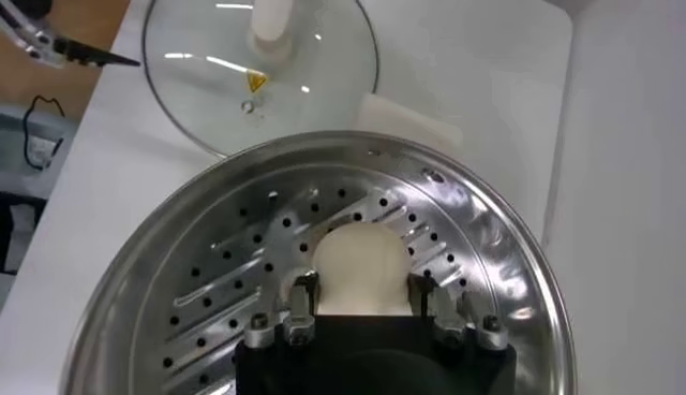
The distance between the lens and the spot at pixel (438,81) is 48.7 cm.
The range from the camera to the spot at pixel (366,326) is 15.8 cm.
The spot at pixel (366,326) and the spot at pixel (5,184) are 94.9 cm apart.
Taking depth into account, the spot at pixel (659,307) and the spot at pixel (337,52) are 45.1 cm apart.
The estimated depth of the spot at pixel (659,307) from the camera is 33.9 cm.
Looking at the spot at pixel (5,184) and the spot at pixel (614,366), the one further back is the spot at pixel (5,184).
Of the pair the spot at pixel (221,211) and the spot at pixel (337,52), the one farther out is the spot at pixel (337,52).
